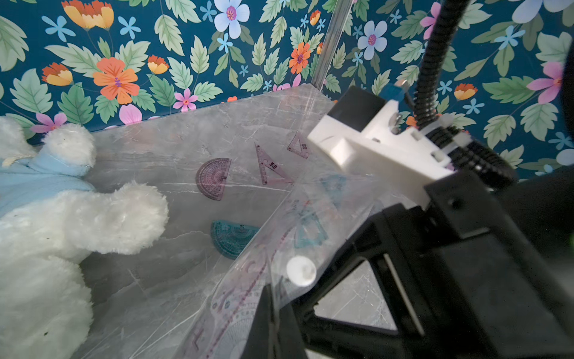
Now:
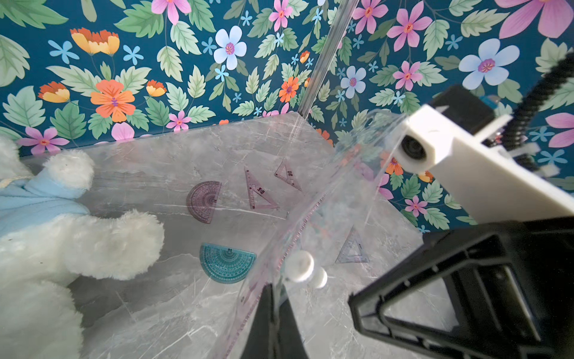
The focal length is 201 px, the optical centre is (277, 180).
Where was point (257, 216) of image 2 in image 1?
[270, 191]
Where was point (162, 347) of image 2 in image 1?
[175, 323]
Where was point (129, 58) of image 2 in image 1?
[126, 32]
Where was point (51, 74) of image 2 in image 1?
[51, 55]
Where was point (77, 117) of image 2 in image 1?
[83, 100]
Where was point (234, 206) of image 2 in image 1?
[245, 182]
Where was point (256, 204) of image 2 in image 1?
[268, 179]
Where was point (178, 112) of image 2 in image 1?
[183, 90]
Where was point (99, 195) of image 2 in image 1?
[109, 176]
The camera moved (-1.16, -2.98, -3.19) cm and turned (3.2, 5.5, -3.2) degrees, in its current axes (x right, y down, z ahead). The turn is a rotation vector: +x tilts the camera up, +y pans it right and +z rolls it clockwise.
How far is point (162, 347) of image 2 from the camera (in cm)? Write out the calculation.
In image 1: (175, 323)
Lens distortion: small, but non-square pixels can throw off triangulation
Depth ~ 25.9 cm
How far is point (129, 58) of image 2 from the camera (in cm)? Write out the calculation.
In image 1: (126, 32)
Lens distortion: small, but non-square pixels can throw off triangulation
Depth ~ 37.5 cm
